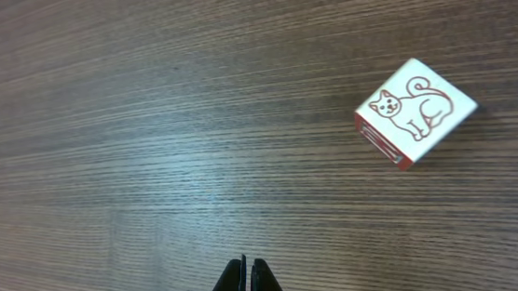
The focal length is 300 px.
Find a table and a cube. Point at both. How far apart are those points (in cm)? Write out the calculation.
Table: at (93, 108), depth ≈ 21.9 cm
Cube: at (415, 112), depth ≈ 11.5 cm
Offset in the image plane ≈ 17.7 cm
Depth offset = 21.9 − 11.5 = 10.4 cm
Straight-line distance = √(offset in the image plane² + depth offset²) = √(17.7² + 10.4²) = 20.5 cm
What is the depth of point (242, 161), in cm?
17.2
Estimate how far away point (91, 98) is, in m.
0.221
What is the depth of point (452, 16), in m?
0.143
